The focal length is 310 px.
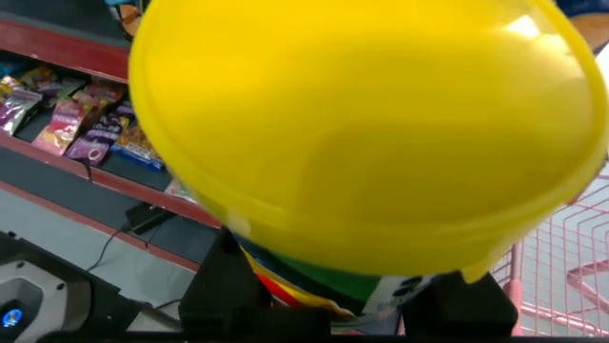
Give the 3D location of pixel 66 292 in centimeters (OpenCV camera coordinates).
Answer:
(-25.0, 12.8, 33.0)

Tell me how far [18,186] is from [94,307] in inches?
50.45

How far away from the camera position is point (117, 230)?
44.18 inches

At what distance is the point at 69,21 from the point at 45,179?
1.125m

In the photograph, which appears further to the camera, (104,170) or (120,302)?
(104,170)

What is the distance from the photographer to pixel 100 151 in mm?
807

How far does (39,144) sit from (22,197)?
2.114 feet

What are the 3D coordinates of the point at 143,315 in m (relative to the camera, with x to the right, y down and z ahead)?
(-0.160, 0.144, 0.313)

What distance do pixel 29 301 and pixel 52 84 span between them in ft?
2.997

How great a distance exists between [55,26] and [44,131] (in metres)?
0.595

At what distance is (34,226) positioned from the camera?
1212 millimetres

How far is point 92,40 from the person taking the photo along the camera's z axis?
15.14 inches

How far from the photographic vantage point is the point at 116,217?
3.748 feet

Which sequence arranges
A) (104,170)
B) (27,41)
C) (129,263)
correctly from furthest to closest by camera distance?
(129,263) → (104,170) → (27,41)

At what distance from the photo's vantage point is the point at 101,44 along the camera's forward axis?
38.1 centimetres

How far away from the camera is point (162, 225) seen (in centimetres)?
115.1

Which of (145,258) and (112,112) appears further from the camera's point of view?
(145,258)

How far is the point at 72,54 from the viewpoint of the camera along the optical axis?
400 mm

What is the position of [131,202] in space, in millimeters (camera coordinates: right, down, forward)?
(-640, 115, 1168)

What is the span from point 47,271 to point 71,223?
1.054 m

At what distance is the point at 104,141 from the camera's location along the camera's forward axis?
825mm

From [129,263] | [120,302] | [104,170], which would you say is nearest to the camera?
[120,302]
